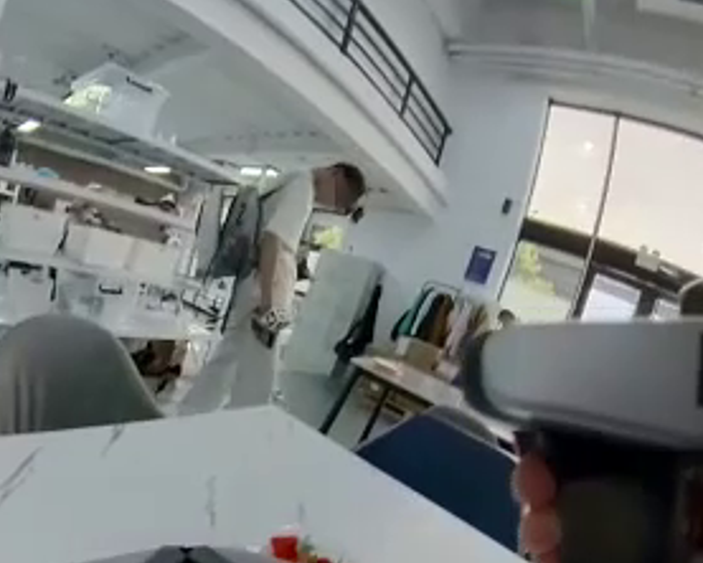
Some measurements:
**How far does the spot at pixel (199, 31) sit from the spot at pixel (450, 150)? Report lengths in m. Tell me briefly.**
Straight line: 4.11 meters.

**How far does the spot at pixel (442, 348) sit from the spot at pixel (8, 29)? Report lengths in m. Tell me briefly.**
Straight line: 5.48 meters.

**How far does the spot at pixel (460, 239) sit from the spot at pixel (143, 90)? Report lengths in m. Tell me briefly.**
Straight line: 4.31 meters.

